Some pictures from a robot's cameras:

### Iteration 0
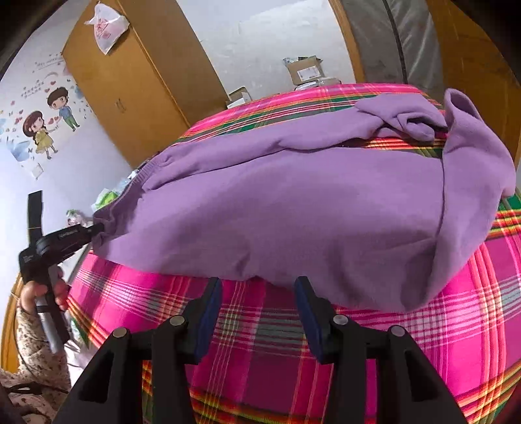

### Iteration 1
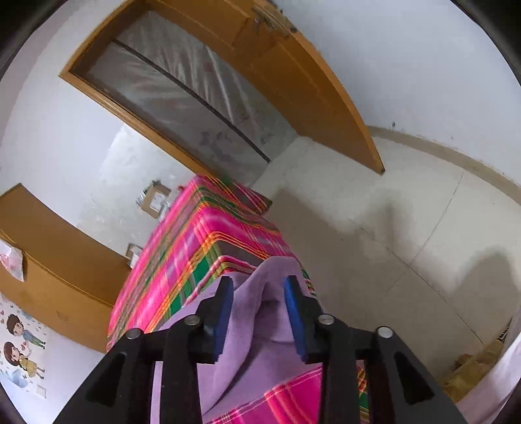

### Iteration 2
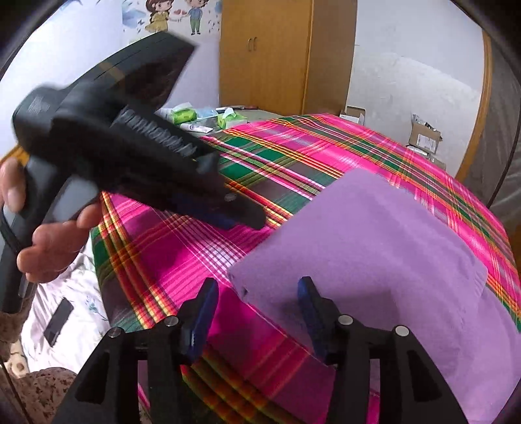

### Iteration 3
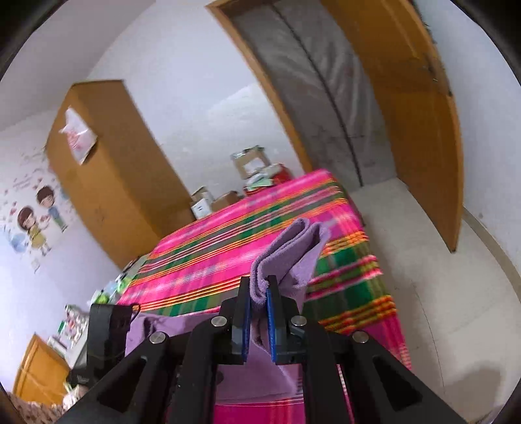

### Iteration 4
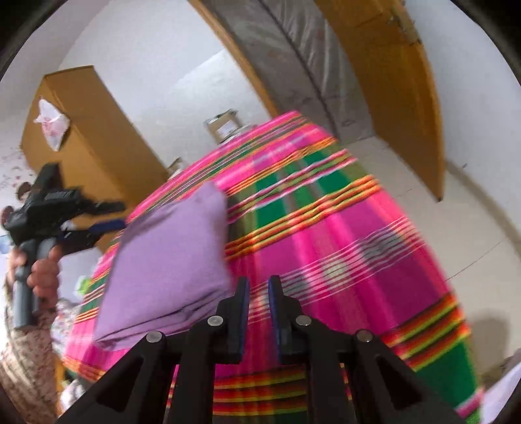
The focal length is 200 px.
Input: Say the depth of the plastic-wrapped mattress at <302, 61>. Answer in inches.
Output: around 46.5 in
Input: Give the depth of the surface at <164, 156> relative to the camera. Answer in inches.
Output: around 59.2 in
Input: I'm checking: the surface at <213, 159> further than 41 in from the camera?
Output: nope
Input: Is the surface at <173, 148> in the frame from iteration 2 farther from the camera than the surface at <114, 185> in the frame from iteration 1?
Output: nope
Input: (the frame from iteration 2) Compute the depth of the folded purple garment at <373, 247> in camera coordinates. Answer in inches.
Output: around 5.8 in
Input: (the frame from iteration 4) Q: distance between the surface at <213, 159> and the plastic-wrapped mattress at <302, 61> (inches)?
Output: around 54.2 in
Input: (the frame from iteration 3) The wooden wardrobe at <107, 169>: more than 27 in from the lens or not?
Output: yep
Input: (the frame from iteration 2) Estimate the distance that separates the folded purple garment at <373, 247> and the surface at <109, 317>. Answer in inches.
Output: around 8.9 in
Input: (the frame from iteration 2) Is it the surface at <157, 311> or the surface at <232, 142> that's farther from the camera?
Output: the surface at <232, 142>
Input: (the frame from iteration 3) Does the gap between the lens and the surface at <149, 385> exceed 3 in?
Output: nope
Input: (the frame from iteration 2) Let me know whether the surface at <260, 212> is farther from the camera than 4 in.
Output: yep
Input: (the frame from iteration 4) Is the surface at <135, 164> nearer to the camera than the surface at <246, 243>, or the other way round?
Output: the surface at <246, 243>
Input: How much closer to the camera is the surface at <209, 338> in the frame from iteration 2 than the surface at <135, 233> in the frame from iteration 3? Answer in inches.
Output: 44.5 in
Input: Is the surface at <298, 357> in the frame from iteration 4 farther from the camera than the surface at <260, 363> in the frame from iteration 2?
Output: nope
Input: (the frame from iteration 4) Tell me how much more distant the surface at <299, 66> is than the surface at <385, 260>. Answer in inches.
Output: around 43.1 in
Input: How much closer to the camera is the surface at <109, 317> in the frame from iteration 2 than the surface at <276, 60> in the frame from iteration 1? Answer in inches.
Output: 23.5 in
